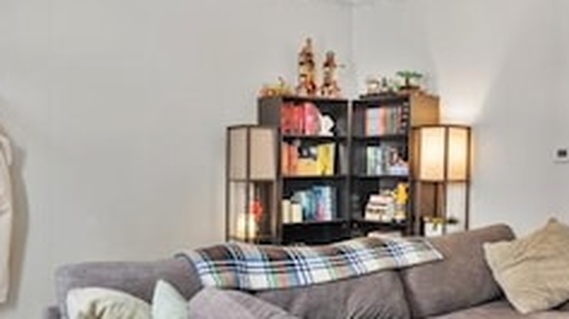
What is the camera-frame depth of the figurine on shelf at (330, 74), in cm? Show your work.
Opposite edges: (330, 50), (330, 97)
Actual size parallel to the image plane: about 36.4 cm
Size in pixels = 97 - 50 = 47 px
Focal length: about 740 px
Distance from the camera = focal length * actual size / size in pixels = 740 * 36.4 / 47 = 573.1 cm
